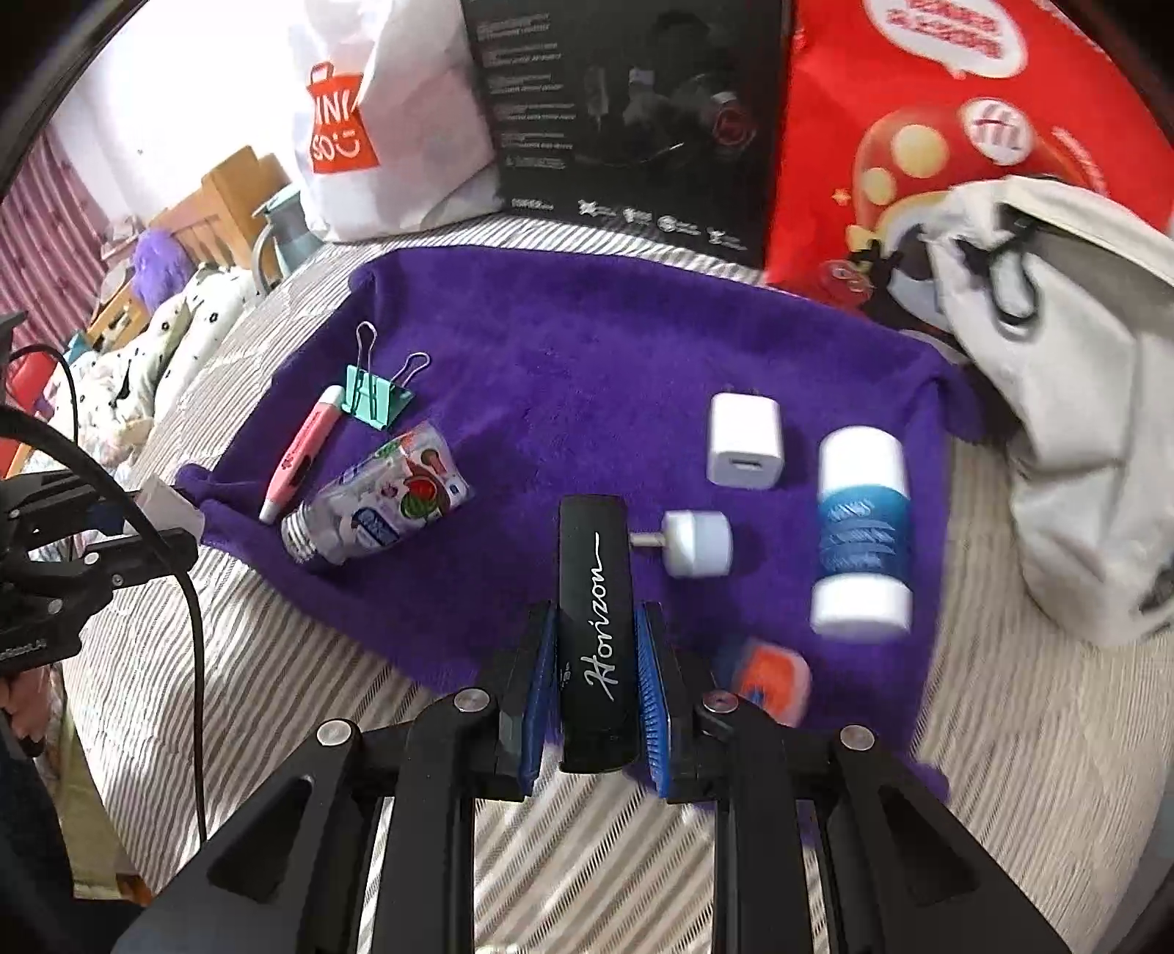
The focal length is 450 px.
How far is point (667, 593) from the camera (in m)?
0.16
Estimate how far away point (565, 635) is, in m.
0.11
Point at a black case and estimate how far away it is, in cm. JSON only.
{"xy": [596, 623], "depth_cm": 11.6}
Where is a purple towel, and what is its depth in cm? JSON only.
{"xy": [587, 367], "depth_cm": 22.0}
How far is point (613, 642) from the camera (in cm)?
11.3
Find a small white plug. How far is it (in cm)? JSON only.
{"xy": [694, 543], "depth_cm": 14.9}
